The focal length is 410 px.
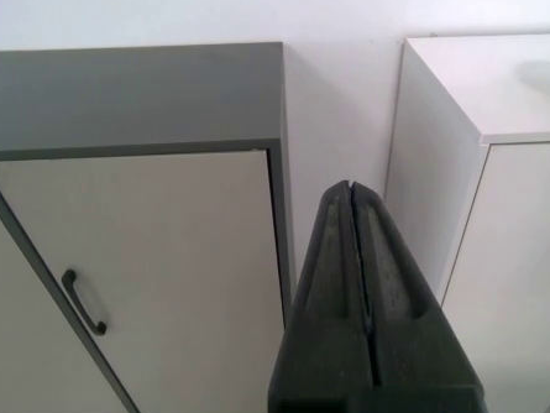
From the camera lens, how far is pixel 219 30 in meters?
0.532

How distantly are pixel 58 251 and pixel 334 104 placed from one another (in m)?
0.395

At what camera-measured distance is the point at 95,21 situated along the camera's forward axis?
534mm

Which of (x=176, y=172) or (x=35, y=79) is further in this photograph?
(x=35, y=79)

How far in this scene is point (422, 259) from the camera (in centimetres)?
48.7

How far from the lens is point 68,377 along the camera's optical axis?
1.849 ft

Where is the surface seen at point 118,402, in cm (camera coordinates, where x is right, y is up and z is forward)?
(-22.4, -28.2, 60.8)

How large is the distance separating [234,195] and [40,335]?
0.321 metres

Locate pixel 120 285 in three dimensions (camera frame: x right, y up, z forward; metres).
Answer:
(-0.157, -0.080, 0.435)

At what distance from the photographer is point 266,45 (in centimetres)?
52.6

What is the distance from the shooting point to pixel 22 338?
1.653 ft

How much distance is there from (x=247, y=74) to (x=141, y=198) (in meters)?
0.177

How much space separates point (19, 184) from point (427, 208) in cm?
39.9

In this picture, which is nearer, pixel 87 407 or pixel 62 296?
pixel 62 296

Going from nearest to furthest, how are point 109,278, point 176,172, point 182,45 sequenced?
point 176,172 < point 109,278 < point 182,45

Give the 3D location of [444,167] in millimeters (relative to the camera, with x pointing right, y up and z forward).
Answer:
(171, 39, 402)

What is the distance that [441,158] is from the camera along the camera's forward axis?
0.409 meters

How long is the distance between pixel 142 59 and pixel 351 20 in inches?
10.30

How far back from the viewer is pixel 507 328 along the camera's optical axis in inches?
19.10

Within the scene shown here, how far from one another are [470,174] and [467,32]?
0.287 m

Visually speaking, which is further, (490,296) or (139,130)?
(490,296)

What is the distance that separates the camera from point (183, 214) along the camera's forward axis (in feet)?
1.206

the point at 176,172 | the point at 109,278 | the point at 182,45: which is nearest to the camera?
the point at 176,172
